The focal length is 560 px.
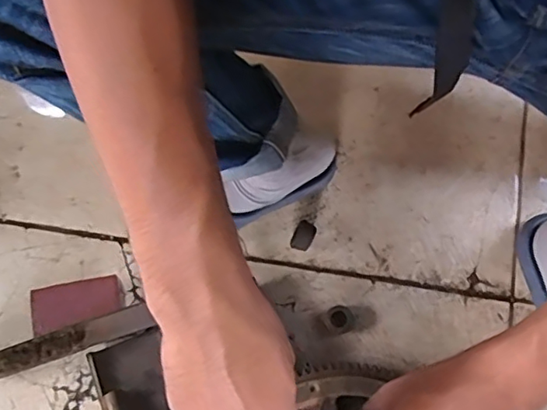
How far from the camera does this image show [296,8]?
35.9cm

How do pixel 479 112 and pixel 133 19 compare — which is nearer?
pixel 133 19

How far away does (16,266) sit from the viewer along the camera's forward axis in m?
0.66

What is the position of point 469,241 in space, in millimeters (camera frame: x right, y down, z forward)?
(228, 42, 646)

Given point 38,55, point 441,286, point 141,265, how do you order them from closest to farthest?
point 141,265 < point 38,55 < point 441,286

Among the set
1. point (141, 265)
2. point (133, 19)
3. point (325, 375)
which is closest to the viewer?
point (133, 19)

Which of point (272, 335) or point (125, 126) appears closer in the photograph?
point (125, 126)

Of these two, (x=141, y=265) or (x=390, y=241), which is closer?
(x=141, y=265)

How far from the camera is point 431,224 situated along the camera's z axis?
2.140 feet

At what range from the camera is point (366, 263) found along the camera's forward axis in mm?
649

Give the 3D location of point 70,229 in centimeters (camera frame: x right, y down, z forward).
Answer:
(-24.3, 2.9, 67.4)

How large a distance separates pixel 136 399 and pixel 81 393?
3.02 inches

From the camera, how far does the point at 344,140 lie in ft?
2.25

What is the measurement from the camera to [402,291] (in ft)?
2.10

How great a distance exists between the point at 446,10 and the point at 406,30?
0.03 m

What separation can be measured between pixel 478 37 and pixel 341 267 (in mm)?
324

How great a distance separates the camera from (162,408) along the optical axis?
59.5cm

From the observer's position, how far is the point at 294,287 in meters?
0.65

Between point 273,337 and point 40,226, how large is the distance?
47.1cm

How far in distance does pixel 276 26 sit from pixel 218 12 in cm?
4.2

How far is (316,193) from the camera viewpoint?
0.67 metres

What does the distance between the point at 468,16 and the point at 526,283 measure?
0.36 metres

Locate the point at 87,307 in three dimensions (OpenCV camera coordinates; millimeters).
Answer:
(-214, 118, 649)
